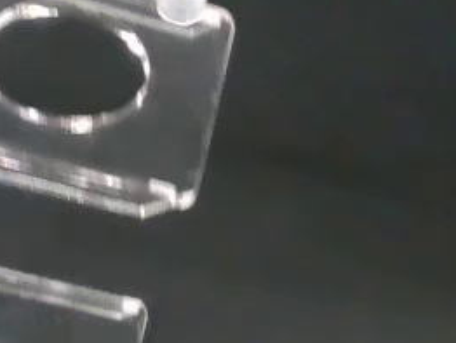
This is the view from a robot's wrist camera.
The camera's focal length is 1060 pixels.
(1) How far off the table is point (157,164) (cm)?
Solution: 18.3 centimetres
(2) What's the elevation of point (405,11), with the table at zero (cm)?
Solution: 0.0 centimetres
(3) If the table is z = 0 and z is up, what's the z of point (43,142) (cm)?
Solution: 18.1 centimetres
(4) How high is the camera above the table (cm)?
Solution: 39.5 centimetres
